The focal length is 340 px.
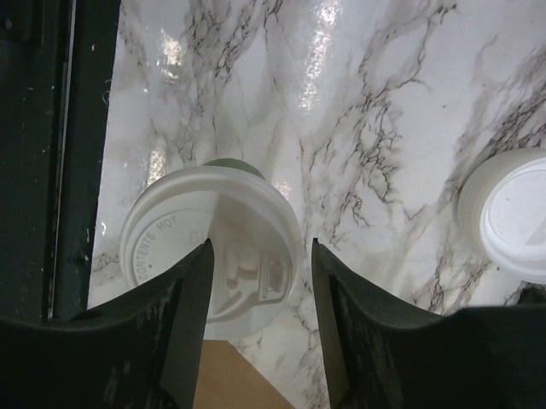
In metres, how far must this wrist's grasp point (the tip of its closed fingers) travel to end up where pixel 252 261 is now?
0.008

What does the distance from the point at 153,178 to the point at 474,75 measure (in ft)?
0.836

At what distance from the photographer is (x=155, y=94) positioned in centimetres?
23.9

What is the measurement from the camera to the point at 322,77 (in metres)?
0.241

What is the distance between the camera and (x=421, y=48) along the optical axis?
23.9 cm

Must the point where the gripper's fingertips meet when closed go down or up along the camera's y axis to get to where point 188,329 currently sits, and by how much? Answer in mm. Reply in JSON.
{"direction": "down", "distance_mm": 19}

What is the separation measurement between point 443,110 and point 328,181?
4.03 inches

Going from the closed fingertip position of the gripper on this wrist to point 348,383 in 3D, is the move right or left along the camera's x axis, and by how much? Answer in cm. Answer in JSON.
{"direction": "right", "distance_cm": 2.3}

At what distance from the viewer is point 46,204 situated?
263 mm

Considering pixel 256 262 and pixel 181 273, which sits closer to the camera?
pixel 181 273

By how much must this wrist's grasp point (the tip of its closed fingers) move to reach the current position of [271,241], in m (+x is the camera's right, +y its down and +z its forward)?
(0.004, -0.004, 0.001)

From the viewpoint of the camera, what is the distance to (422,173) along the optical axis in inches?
10.58

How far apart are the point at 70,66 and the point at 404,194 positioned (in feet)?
0.887

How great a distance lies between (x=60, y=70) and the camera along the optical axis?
0.771 feet

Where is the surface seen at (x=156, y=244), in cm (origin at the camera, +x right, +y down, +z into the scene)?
(-5.4, 1.7, 15.2)

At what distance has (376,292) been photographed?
89 millimetres

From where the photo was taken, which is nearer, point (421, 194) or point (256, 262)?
point (256, 262)

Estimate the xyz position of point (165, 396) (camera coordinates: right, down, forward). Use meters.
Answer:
(-0.028, 0.048, 0.083)

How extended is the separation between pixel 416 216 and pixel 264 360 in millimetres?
195

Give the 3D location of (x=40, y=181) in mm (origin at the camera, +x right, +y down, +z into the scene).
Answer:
(-182, -20, 256)

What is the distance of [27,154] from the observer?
24.9 centimetres

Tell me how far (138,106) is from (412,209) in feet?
0.752

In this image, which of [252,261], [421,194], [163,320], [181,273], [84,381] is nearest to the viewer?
[84,381]

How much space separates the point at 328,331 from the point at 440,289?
0.245 metres

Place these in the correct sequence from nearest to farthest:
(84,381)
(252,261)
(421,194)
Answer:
(84,381)
(252,261)
(421,194)

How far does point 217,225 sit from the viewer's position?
0.148m
